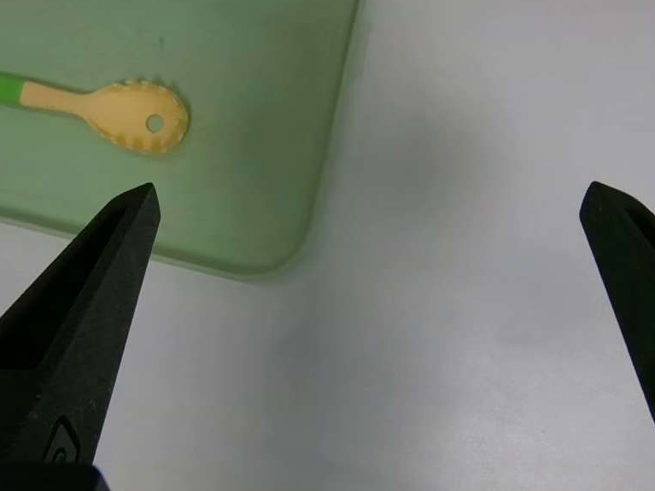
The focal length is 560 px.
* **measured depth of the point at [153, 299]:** 30 cm
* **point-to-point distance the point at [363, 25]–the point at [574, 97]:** 11 cm
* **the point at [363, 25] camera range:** 28 cm
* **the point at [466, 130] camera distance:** 27 cm
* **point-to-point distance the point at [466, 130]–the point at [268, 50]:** 11 cm
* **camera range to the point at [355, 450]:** 28 cm
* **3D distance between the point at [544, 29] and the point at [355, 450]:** 23 cm
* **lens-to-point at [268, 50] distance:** 29 cm
